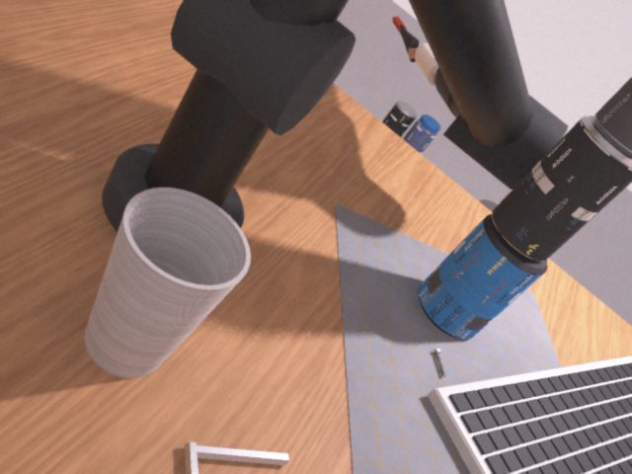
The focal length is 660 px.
From the camera's point of view, is the cup @ (152,298) or the can @ (562,192) farther away? Answer in JSON.
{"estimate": "can"}
Can you tell how far the spot at (472,132) is from the camera (m)? Answer in JSON.
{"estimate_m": 0.647}
What's the distance from my viewpoint to the spot at (479,243) (m)? Answer in JSON.
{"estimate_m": 0.597}
Determine the additional camera distance of the spot at (546,277) over the spot at (475,36). Report lengths in m. Answer in JSON.
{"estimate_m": 0.349}
How far does the spot at (526,470) lie from the point of view of this shot (m)? Answer in JSON.
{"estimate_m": 0.539}
What's the camera's distance to the spot at (490,108) (m)? Answer in JSON.
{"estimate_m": 0.584}
Estimate the distance from the camera to the hex key @ (229,455). Report lengths in m. Answer in JSON.
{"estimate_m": 0.417}
Find the distance between the spot at (447,249) and the camera. Report lengths in m. Answer in JSON.
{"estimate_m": 0.760}
